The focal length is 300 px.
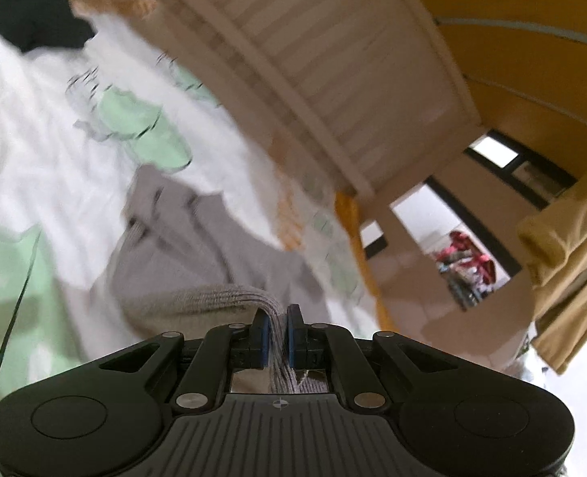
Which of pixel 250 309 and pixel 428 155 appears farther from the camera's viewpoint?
pixel 428 155

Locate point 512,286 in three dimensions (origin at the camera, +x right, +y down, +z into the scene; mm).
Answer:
(696, 148, 753)

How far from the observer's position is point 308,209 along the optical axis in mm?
1007

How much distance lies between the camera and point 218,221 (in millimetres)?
436

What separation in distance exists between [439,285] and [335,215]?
0.516m

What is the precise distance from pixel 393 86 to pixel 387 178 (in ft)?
1.581

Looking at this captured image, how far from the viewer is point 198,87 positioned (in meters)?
0.783

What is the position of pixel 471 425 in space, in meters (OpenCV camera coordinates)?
(0.038, 0.039, 0.046)

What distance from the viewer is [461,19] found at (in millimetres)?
808

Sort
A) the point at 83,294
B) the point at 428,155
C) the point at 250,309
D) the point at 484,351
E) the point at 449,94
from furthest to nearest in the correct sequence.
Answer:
1. the point at 428,155
2. the point at 449,94
3. the point at 484,351
4. the point at 83,294
5. the point at 250,309

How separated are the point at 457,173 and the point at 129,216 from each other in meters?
1.346

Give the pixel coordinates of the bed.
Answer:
(21,135)

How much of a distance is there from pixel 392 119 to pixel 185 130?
1.061m

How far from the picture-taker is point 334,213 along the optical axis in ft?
4.130

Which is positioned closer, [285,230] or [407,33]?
[285,230]

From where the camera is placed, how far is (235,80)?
1058mm

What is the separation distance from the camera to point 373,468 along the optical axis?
0.040m

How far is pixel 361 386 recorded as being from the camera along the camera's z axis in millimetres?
65
